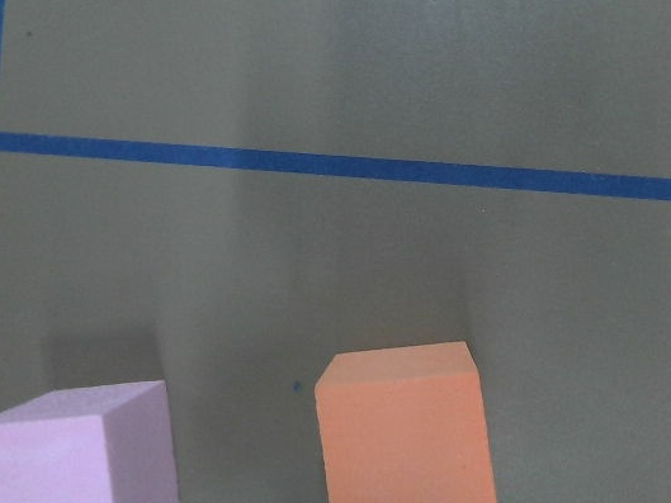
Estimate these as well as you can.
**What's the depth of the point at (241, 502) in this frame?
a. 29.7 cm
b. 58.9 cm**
a.

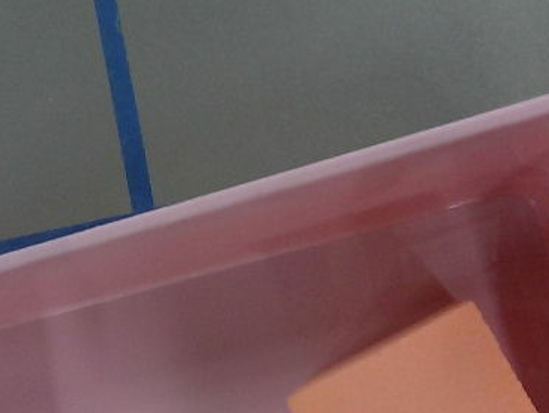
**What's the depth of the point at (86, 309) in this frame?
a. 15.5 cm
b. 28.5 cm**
b.

